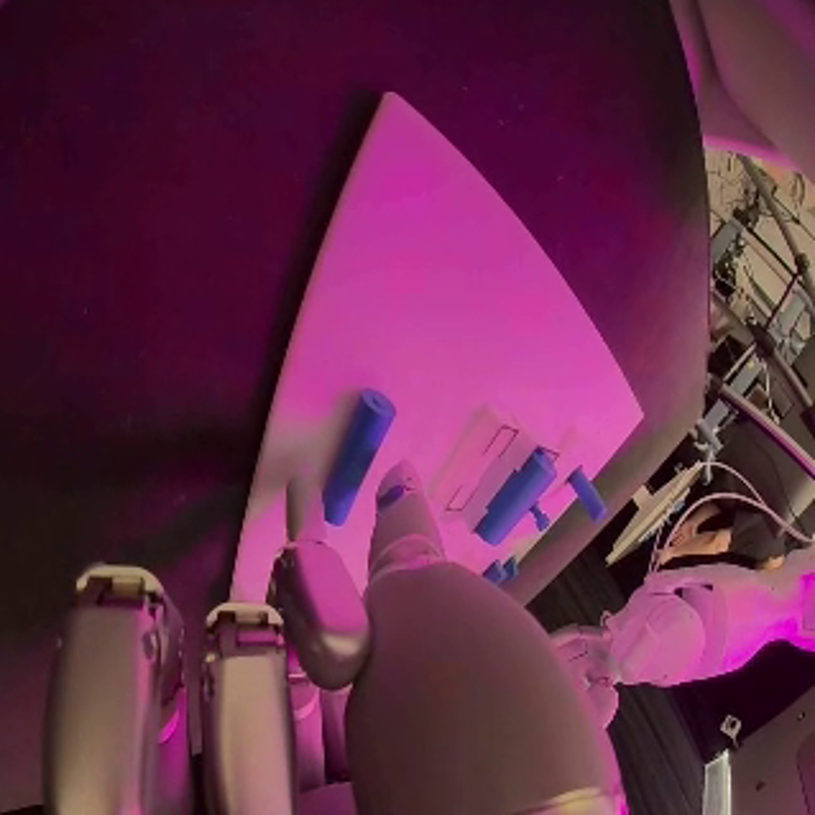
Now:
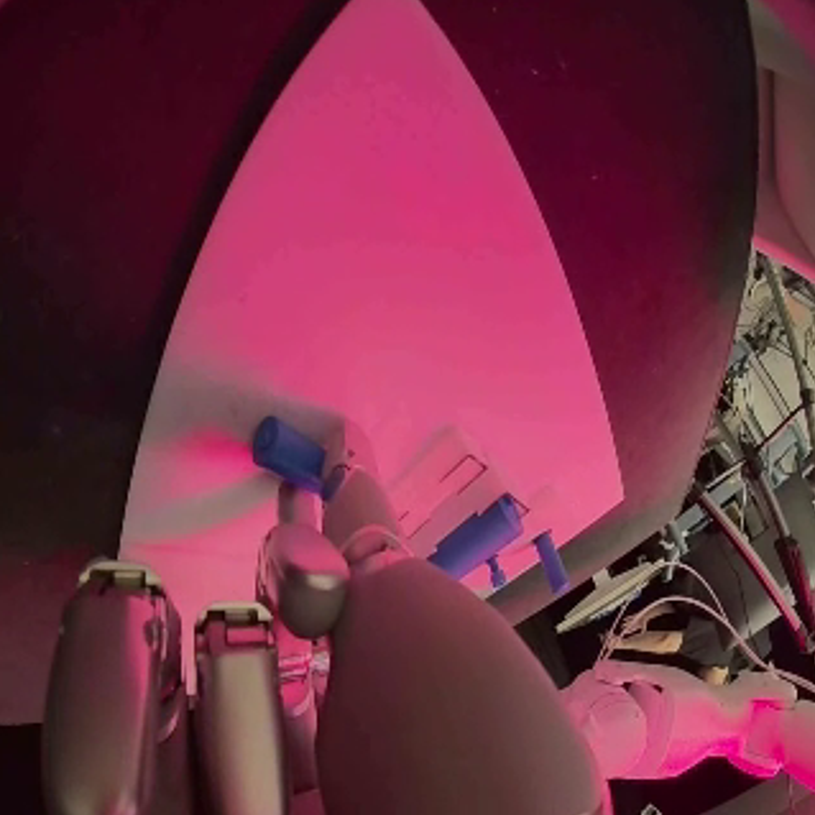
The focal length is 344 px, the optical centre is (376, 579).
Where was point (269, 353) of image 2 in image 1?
[345, 396]
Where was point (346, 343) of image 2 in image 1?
[398, 371]
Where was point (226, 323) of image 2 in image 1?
[312, 383]
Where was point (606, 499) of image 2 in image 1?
[628, 422]
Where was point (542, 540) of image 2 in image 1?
[576, 476]
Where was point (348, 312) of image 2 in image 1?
[398, 349]
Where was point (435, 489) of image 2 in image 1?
[480, 460]
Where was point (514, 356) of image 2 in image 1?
[523, 336]
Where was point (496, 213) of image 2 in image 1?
[492, 239]
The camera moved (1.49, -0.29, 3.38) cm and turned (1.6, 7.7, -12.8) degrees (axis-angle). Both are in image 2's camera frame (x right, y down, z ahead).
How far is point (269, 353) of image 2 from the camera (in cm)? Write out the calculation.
Match in image 1: (345, 396)
Lens distortion: too large to triangulate
Depth: about 8.9 cm
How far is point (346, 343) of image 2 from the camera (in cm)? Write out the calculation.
Match in image 1: (398, 371)
Lens distortion: too large to triangulate
Depth: about 9.6 cm
